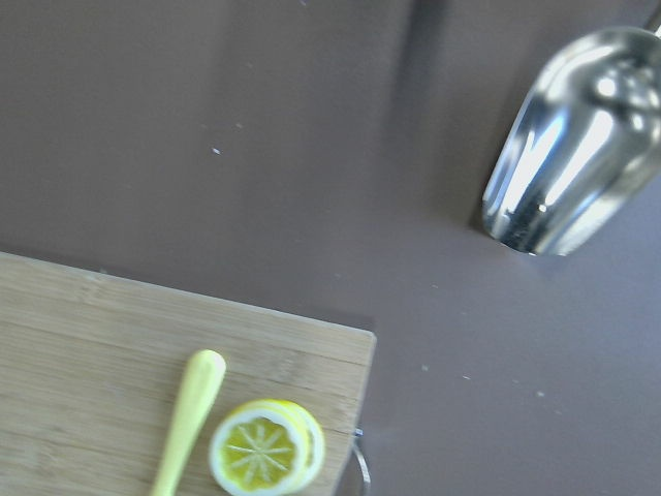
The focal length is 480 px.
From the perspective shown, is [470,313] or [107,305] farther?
[470,313]

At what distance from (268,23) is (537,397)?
31.9 centimetres

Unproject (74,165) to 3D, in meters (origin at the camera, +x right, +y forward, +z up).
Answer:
(-0.176, 0.326, 0.055)

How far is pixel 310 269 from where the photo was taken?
327 millimetres

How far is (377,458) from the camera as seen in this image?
32.4 centimetres

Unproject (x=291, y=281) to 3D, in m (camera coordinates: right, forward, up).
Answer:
(-0.027, 0.327, -0.024)

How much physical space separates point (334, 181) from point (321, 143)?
0.092ft

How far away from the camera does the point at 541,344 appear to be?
33.0 centimetres

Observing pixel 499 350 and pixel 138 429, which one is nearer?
pixel 138 429

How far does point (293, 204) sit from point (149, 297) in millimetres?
113

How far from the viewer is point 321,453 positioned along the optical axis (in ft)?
1.000

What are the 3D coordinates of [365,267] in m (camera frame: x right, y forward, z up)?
(0.023, 0.328, -0.014)

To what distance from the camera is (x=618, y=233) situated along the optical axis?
33.3 cm

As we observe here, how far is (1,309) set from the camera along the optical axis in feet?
1.005

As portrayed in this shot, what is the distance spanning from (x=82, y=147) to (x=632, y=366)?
1.341 feet

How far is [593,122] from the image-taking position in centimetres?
30.8

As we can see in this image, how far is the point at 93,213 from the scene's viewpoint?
32.5 centimetres

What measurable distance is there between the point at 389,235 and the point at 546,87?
13.5cm

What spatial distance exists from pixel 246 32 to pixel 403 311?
0.222 m

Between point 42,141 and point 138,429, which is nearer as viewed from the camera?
point 138,429

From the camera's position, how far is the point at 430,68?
1.094ft
